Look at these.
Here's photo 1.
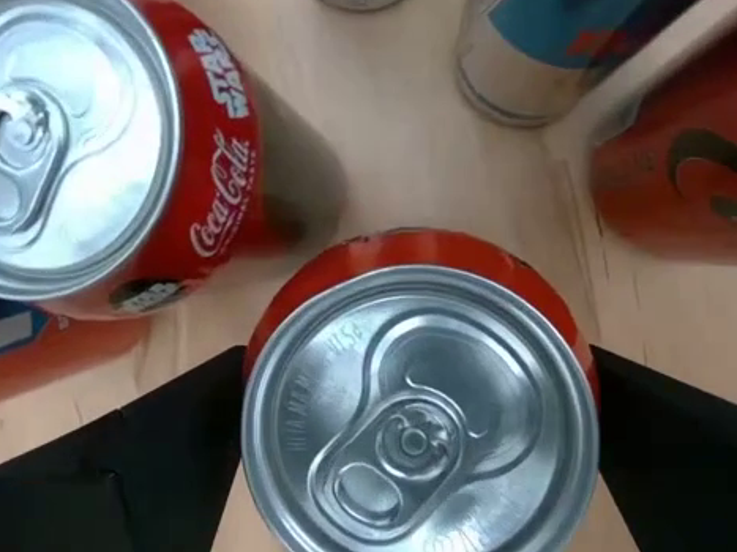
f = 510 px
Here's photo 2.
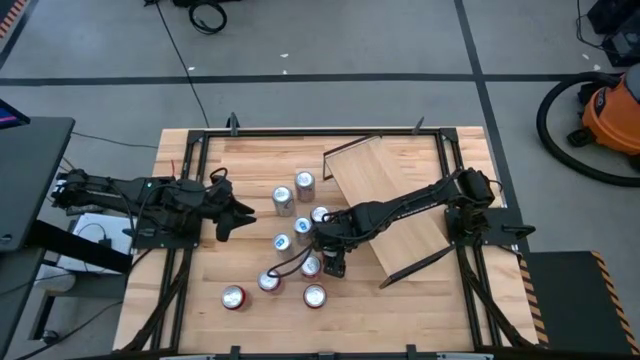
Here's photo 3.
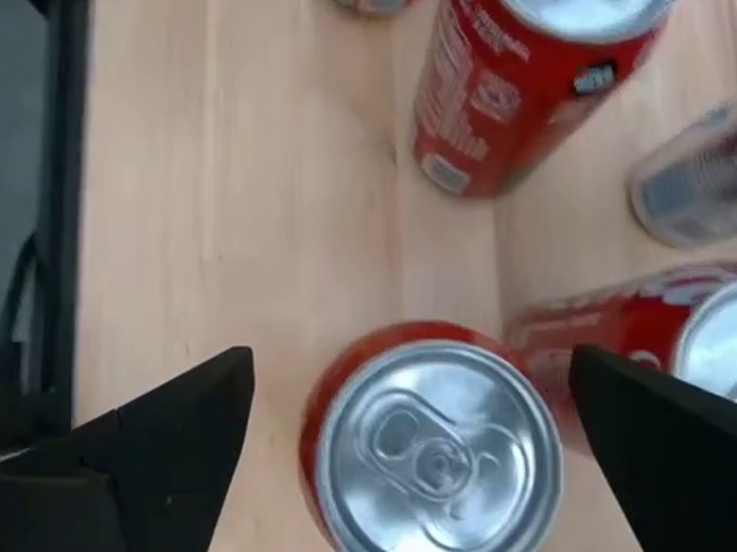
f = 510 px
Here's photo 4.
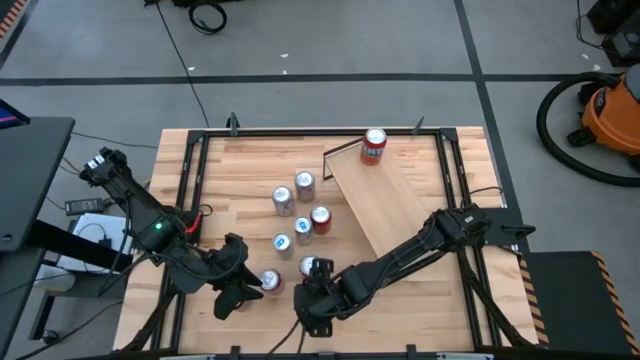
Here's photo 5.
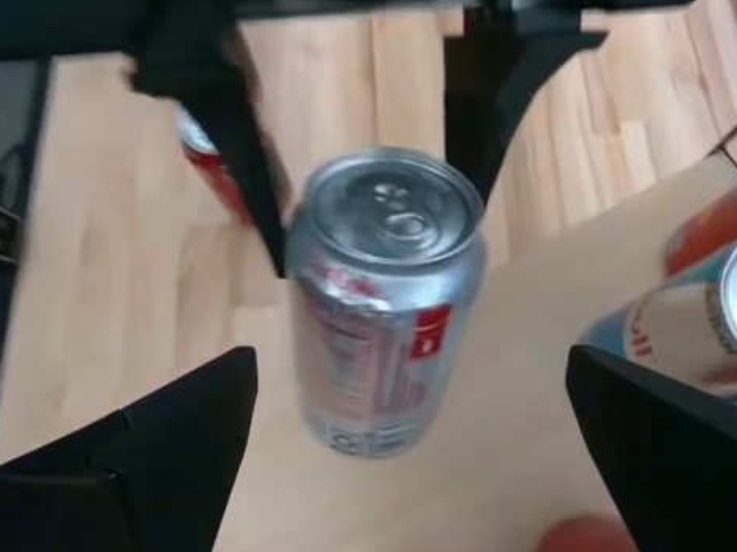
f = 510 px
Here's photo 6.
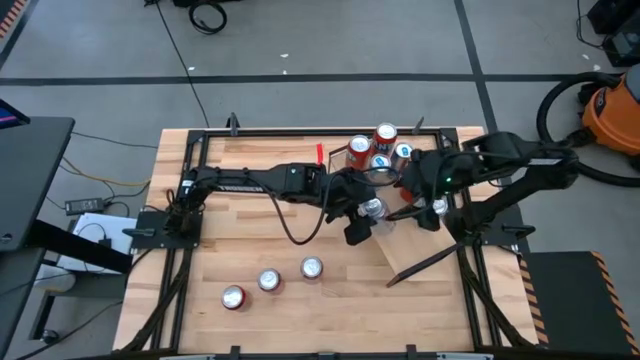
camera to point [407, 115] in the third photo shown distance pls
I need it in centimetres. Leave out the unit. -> 25.1
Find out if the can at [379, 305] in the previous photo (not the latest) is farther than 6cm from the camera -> yes
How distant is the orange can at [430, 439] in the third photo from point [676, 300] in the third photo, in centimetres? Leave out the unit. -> 6.9
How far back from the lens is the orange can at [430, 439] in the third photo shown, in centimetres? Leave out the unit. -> 11.0
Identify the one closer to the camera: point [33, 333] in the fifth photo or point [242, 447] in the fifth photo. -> point [242, 447] in the fifth photo
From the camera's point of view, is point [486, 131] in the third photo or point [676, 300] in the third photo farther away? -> point [486, 131] in the third photo
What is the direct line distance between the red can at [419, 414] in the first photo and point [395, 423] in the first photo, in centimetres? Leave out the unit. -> 0.4
